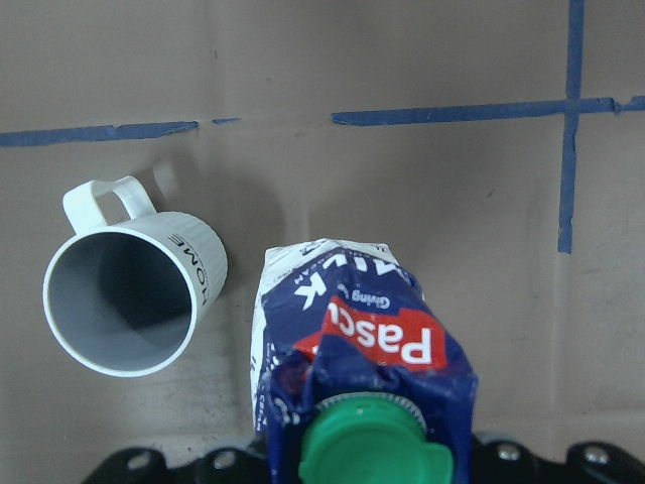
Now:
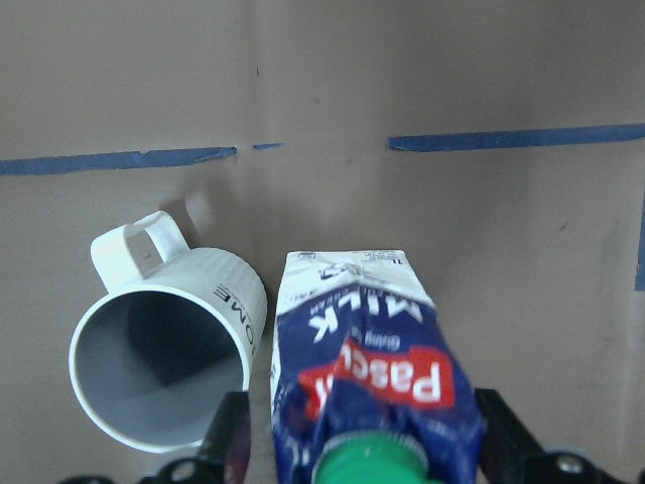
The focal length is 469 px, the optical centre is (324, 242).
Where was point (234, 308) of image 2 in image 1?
[186, 252]
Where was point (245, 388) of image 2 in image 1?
[194, 318]
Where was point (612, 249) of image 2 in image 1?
[535, 214]
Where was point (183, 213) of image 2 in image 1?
[152, 181]
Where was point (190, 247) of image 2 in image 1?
[158, 211]
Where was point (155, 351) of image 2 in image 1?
[124, 301]
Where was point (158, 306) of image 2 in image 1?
[128, 262]
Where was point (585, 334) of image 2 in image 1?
[514, 291]
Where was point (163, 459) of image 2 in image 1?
[135, 408]
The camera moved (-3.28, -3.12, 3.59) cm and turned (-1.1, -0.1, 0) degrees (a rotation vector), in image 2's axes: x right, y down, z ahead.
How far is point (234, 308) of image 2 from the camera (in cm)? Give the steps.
In image 1: (186, 252)
Lens distortion: small
Corrected for the turn = (186, 252) rotated by (1.1, 0.1, 0) degrees = (187, 243)
Parallax in y = 243 - 308 = -65 px
Pixels from centre = 243 - 242 = 1 px
Depth = (focal length · move down - pixels from centre · move ahead) / parallax = (469 · (-3.12) - 1 · 3.59) / (-65) = (-1463.28 - 3.59) / (-65) = -1466.87 / (-65) = 22.6 cm
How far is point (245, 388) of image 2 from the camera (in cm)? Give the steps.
In image 1: (194, 318)
Lens distortion: small
Corrected for the turn = (194, 318) rotated by (1.1, 0.1, 0) degrees = (195, 309)
Parallax in y = 309 - 388 = -79 px
Pixels from centre = 309 - 242 = 67 px
Depth = (focal length · move down - pixels from centre · move ahead) / parallax = (469 · (-3.12) - 67 · 3.59) / (-79) = (-1463.28 - 240.53) / (-79) = -1703.81 / (-79) = 21.6 cm
